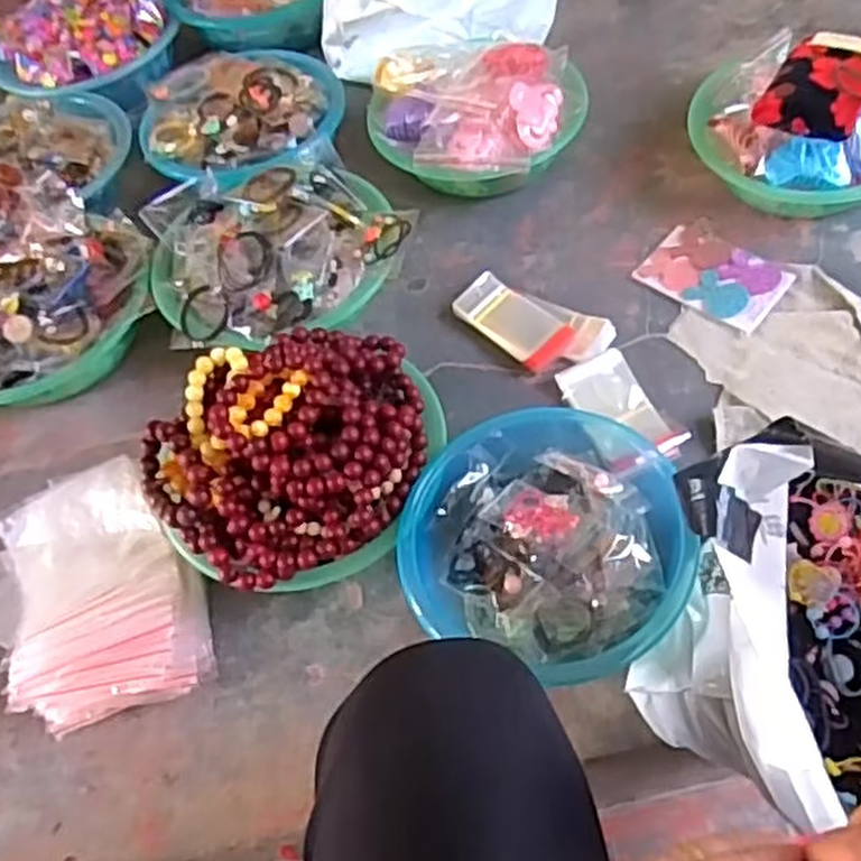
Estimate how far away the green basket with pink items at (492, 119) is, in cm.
95.9
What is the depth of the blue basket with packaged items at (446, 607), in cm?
69.7
